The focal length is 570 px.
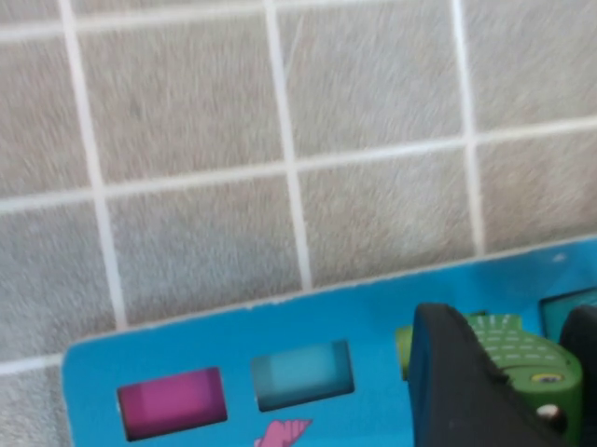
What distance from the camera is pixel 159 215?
0.508 feet

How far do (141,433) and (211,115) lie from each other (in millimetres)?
85

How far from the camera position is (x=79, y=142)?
0.152 metres

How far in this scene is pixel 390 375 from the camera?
15.2cm

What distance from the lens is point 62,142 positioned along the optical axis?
0.151m

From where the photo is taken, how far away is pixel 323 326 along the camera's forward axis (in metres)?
0.149

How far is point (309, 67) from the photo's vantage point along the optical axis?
0.157 metres

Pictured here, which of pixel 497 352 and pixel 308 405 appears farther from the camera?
pixel 308 405

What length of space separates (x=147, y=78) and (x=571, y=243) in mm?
123

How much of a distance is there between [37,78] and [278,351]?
9.5 centimetres

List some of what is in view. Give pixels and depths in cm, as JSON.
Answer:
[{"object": "board", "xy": [233, 326], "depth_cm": 14.7}]

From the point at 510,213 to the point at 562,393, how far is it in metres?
0.073

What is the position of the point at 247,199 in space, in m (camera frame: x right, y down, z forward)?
(-0.014, -0.008, 0.157)

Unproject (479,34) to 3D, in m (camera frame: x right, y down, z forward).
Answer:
(0.051, -0.055, 0.162)

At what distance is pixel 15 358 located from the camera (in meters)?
0.153

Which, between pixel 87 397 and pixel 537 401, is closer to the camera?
pixel 537 401

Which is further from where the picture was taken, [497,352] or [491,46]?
[491,46]

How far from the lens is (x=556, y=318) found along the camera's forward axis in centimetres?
15.4
